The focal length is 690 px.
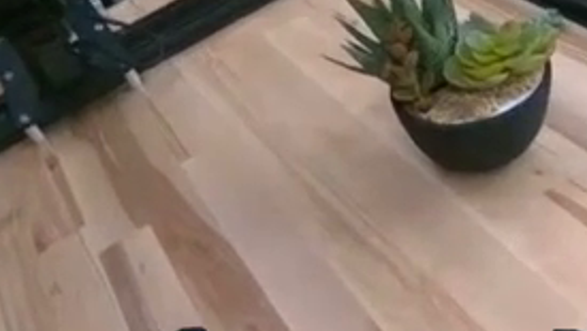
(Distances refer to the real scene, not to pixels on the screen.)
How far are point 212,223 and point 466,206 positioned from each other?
0.601 feet

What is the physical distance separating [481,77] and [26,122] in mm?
446

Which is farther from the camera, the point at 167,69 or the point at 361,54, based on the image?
the point at 167,69

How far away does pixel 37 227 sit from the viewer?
575 millimetres

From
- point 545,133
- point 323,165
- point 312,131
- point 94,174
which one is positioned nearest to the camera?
point 545,133

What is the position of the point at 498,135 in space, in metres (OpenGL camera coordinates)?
(0.125, 0.018, -0.419)

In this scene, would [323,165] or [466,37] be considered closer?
[466,37]

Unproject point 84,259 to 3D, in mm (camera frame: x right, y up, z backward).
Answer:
(-156, -71, -522)

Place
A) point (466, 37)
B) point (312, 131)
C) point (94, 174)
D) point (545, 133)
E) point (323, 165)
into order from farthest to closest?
point (94, 174) > point (312, 131) > point (323, 165) > point (545, 133) > point (466, 37)

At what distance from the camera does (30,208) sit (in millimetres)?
596

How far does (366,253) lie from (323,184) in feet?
0.259

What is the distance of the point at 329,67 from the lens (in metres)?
0.612

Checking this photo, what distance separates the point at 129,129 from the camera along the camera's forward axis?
25.23 inches

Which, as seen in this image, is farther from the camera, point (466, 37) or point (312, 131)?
point (312, 131)

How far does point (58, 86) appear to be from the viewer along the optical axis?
683mm

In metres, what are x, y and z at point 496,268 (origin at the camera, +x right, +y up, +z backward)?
(0.119, -0.060, -0.397)

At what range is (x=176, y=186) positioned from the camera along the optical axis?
0.555 meters

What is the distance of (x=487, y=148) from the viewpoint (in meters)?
0.426

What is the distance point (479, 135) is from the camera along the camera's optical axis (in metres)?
0.418

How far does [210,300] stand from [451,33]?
0.229 m

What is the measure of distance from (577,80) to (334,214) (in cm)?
20.1

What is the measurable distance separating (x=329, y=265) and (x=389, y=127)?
0.135 m

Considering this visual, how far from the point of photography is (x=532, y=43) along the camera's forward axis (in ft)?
1.368
